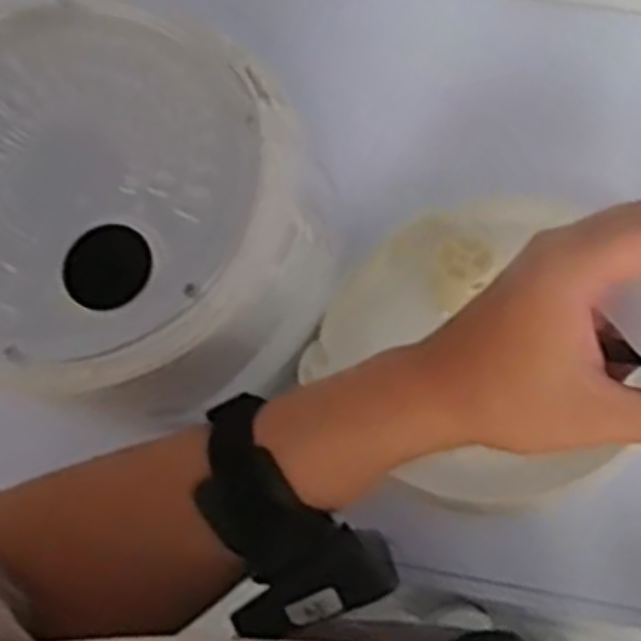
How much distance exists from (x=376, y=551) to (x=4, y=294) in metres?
0.21

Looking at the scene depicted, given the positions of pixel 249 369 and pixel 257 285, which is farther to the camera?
pixel 249 369

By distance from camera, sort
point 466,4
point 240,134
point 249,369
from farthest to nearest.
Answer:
point 466,4 > point 249,369 > point 240,134

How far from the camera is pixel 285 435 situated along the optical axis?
0.43m

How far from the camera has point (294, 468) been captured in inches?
16.89

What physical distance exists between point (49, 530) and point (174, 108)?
0.653 feet

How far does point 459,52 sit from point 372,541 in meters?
0.36

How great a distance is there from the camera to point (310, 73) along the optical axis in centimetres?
71.1

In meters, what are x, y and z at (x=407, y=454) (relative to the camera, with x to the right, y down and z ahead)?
(0.037, 0.056, 0.420)

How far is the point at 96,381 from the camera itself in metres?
0.48

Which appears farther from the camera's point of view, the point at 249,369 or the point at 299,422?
the point at 249,369

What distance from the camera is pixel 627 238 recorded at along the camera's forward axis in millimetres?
383

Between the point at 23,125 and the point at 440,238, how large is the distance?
242mm

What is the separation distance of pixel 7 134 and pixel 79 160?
39mm

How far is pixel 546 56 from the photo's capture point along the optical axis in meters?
0.65

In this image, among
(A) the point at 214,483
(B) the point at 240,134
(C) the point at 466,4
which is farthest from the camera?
(C) the point at 466,4

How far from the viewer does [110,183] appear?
490mm

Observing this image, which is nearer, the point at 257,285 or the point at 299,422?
the point at 299,422

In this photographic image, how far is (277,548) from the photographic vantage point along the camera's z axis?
43.1 centimetres

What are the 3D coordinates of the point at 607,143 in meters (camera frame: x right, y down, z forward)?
(0.189, -0.118, 0.644)

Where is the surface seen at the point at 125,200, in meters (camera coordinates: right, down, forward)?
(-0.089, -0.056, 0.486)

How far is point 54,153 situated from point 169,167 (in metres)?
0.06

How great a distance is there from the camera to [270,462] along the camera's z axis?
1.410 ft
